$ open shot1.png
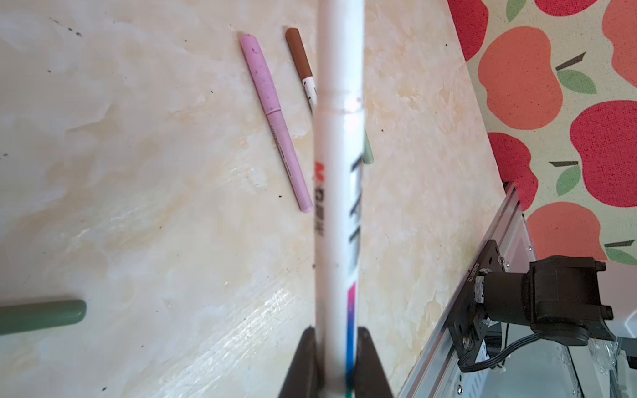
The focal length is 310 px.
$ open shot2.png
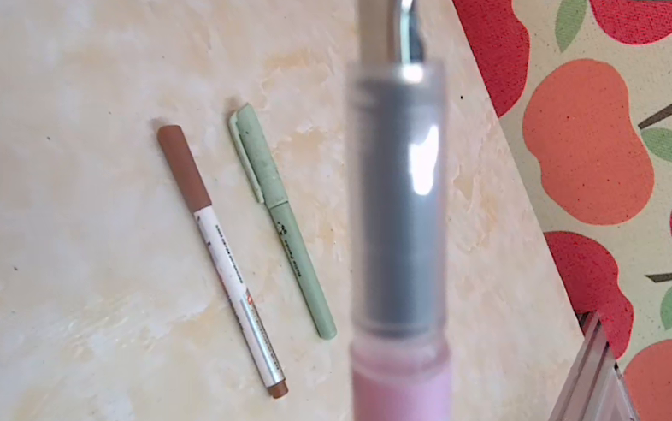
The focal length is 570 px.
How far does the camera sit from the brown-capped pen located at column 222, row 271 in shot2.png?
12.0 inches.
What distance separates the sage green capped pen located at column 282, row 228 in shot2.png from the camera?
13.6 inches.
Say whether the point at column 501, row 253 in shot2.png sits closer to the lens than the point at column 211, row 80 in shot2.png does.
No.
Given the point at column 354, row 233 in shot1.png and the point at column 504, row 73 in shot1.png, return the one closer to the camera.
The point at column 354, row 233 in shot1.png.
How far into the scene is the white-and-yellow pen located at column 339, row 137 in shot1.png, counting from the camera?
2.3 inches.
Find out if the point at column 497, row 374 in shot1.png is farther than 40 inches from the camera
No.
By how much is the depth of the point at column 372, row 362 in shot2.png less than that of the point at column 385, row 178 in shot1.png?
10.9 inches.
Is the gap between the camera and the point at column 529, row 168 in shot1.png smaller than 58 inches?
Yes.
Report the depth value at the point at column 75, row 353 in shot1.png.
6.3 inches.
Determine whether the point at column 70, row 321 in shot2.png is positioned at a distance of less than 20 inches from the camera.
Yes.
